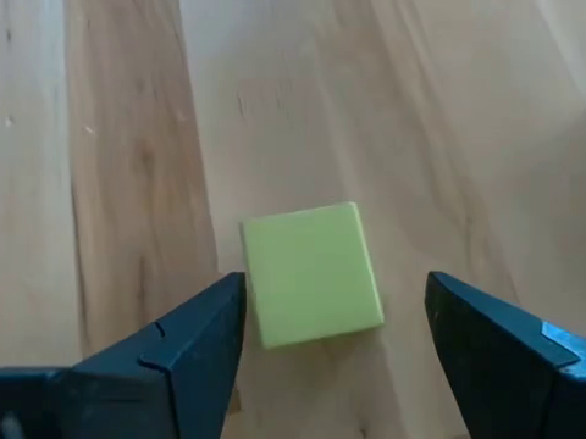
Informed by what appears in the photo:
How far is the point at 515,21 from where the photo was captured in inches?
5.97

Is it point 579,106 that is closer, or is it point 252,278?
point 252,278

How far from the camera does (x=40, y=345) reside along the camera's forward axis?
0.12 m

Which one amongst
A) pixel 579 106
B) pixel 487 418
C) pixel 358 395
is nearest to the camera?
pixel 487 418

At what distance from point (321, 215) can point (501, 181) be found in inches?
2.96

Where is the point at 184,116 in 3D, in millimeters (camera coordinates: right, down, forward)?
(-38, -37, 141)

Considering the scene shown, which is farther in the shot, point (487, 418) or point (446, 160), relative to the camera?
point (446, 160)

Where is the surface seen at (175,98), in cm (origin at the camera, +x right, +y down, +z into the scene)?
(-4.2, -4.4, 14.4)

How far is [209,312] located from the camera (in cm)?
7.9

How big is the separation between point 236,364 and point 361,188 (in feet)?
0.23

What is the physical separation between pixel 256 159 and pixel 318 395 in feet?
0.26

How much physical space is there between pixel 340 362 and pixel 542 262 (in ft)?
0.24

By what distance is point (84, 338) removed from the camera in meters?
0.12

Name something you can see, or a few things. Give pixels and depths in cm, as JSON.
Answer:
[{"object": "light green cube", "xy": [310, 274], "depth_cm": 9.4}]

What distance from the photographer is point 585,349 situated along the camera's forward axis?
63 millimetres

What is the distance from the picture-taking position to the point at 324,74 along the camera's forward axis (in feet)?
0.48

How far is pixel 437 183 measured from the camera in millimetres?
134

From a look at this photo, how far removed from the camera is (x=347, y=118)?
0.14m
